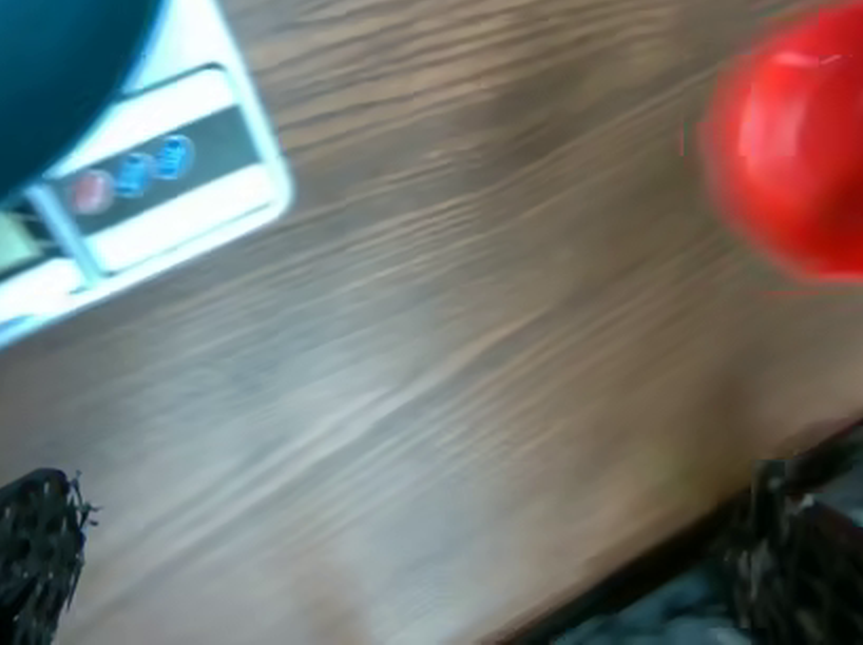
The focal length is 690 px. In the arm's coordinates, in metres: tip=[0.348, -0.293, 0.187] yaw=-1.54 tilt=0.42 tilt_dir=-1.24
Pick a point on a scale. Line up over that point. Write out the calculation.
Scale: pixel (171, 182)
Going straight down, the gripper lands at: (222, 212)
Offset right in the picture: about -0.017 m
Offset up in the picture: about 0.013 m
Picture right, in the arm's axes = (cos(yaw), sin(yaw)) = (cos(-1.54), sin(-1.54)) = (0.031, -1.000)
Picture up, in the arm's axes = (-sin(yaw), cos(yaw)) = (1.000, 0.031)
Move = offset right * picture right + offset up * picture up = -0.017 * (0.031, -1.000) + 0.013 * (1.000, 0.031) = (0.012, 0.017) m
New position = tip + move = (0.348, -0.293) + (0.012, 0.017) = (0.360, -0.276) m
Distance to move = sqrt(0.012^2 + 0.017^2) = 0.021 m
Lined up before the move (within 0.02 m)? 0.021 >= 0.02, so no
